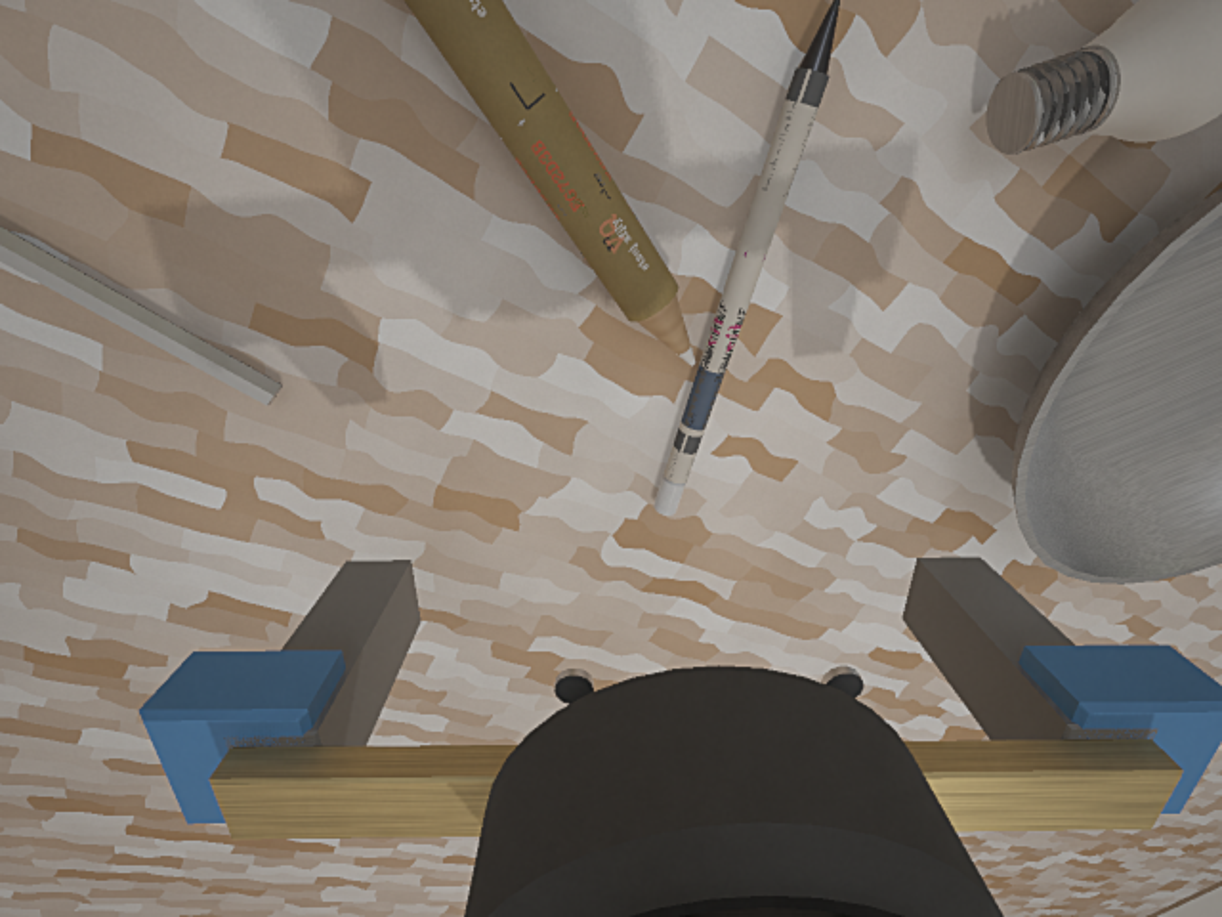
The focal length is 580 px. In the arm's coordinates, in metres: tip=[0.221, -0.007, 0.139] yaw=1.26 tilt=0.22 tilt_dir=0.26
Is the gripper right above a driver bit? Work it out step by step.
Driver bit: at (134, 316)
Going straight down, the gripper lands at: (622, 442)
Offset right in the image ≈ -0.116 m
Offset up in the image ≈ 0.049 m
Image right, in the arm's axes = (cos(yaw), sin(yaw)) = (cos(1.26), sin(1.26)) = (0.306, 0.952)
Image up, in the arm's axes = (-sin(yaw), cos(yaw)) = (-0.952, 0.306)
Move = offset right × image right + offset up × image up = -0.116 × (0.306, 0.952) + 0.049 × (-0.952, 0.306) = (-0.082, -0.095) m
New position = tip + move = (0.221, -0.007) + (-0.082, -0.095) = (0.139, -0.102) m
Distance to move = √((-0.082)² + (-0.095)²) = 0.125 m
Lined up (within 0.02 m)? 0.125 ≥ 0.02, so no
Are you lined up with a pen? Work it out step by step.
Pen: at (751, 255)
Going straight down, the gripper lands at: (622, 442)
Offset right in the image ≈ 0.031 m
Offset up in the image ≈ 0.057 m
Image right, in the arm's axes = (cos(yaw), sin(yaw)) = (cos(1.26), sin(1.26)) = (0.306, 0.952)
Image up, in the arm's axes = (-sin(yaw), cos(yaw)) = (-0.952, 0.306)
Move = offset right × image right + offset up × image up = 0.031 × (0.306, 0.952) + 0.057 × (-0.952, 0.306) = (-0.045, 0.047) m
New position = tip + move = (0.221, -0.007) + (-0.045, 0.047) = (0.176, 0.040) m
Distance to move = √((-0.045)² + 0.047²) = 0.065 m
Lined up (within 0.02 m)? 0.065 ≥ 0.02, so no
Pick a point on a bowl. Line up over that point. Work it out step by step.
Bowl: at (1133, 419)
Going straight down, the gripper lands at: (622, 442)
Offset right in the image ≈ 0.175 m
Offset up in the image ≈ -0.003 m
Image right, in the arm's axes = (cos(yaw), sin(yaw)) = (cos(1.26), sin(1.26)) = (0.306, 0.952)
Image up, in the arm's axes = (-sin(yaw), cos(yaw)) = (-0.952, 0.306)
Move = offset right × image right + offset up × image up = 0.175 × (0.306, 0.952) + (-0.003) × (-0.952, 0.306) = (0.056, 0.166) m
New position = tip + move = (0.221, -0.007) + (0.056, 0.166) = (0.277, 0.159) m
Distance to move = √(0.056² + 0.166²) = 0.175 m
Already lined up (within 0.02 m)? 0.175 ≥ 0.02, so no
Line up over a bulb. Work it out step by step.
Bulb: at (1119, 81)
Going straight down, the gripper lands at: (622, 442)
Offset right in the image ≈ 0.099 m
Offset up in the image ≈ 0.094 m
Image right, in the arm's axes = (cos(yaw), sin(yaw)) = (cos(1.26), sin(1.26)) = (0.306, 0.952)
Image up, in the arm's axes = (-sin(yaw), cos(yaw)) = (-0.952, 0.306)
Move = offset right × image right + offset up × image up = 0.099 × (0.306, 0.952) + 0.094 × (-0.952, 0.306) = (-0.059, 0.123) m
New position = tip + move = (0.221, -0.007) + (-0.059, 0.123) = (0.162, 0.116) m
Distance to move = √((-0.059)² + 0.123²) = 0.136 m
Already lined up (within 0.02 m)? 0.136 ≥ 0.02, so no
